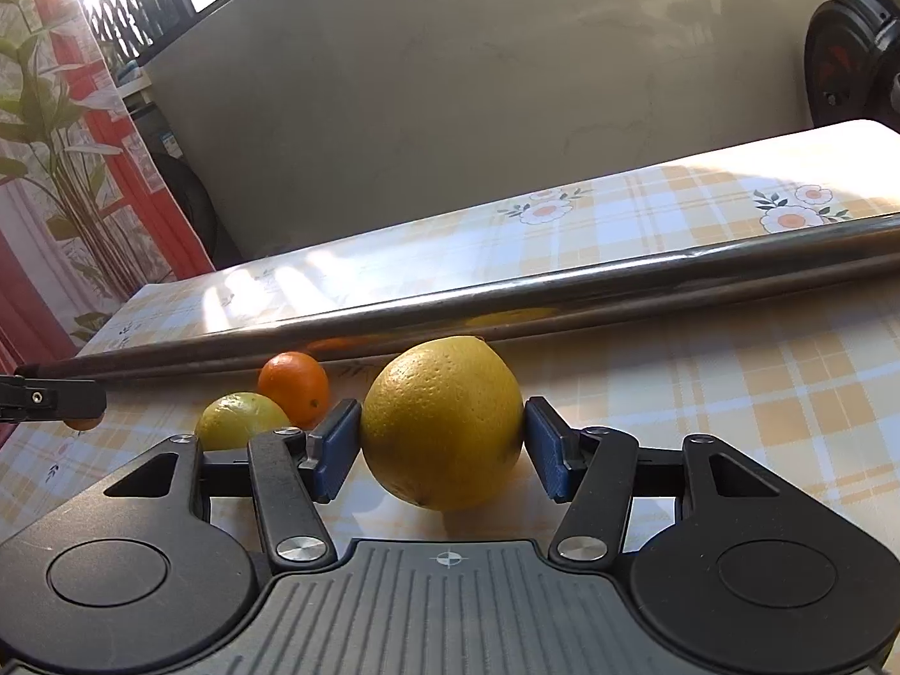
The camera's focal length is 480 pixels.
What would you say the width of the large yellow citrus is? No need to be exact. 45 millimetres
